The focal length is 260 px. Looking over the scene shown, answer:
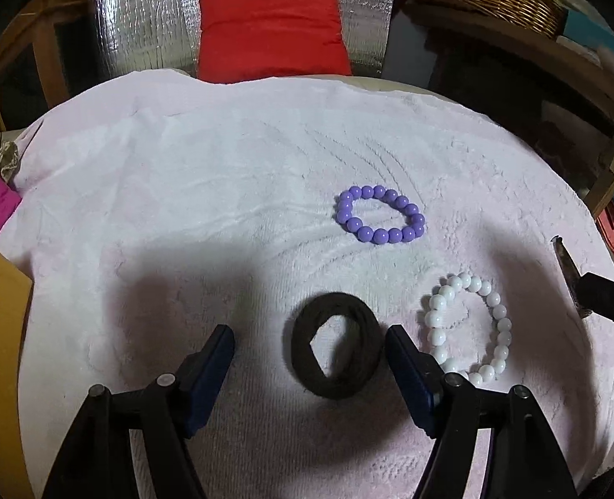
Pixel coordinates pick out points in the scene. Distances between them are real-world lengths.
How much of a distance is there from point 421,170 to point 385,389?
0.605ft

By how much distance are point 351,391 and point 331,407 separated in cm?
1.2

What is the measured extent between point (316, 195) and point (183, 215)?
9.5cm

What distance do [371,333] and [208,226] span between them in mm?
118

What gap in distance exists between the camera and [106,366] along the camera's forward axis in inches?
3.89

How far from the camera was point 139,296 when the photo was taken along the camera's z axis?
4.96 inches

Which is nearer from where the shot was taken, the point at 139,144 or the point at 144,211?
the point at 144,211

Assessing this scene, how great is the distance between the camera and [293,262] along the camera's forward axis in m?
0.140

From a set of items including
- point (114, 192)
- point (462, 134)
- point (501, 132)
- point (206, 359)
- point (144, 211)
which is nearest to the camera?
point (206, 359)

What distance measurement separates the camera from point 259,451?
8.3cm

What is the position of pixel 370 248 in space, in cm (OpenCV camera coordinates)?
(3.7, -0.1, 14.7)

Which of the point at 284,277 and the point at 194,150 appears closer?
the point at 284,277

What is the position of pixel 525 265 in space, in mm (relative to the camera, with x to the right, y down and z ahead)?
(177, 11, 152)

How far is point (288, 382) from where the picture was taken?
0.339ft

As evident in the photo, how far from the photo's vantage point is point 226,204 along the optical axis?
0.560 feet

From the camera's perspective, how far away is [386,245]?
0.491 ft

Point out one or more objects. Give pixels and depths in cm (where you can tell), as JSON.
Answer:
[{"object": "red cushion", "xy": [270, 34]}, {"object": "purple bead bracelet", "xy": [381, 214]}, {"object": "pale pink towel", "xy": [224, 193], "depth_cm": 17.9}, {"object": "black hair tie", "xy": [335, 346]}, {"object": "orange box", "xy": [0, 352]}, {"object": "white bead bracelet", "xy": [467, 329]}]

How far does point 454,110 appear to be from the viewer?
33.8cm
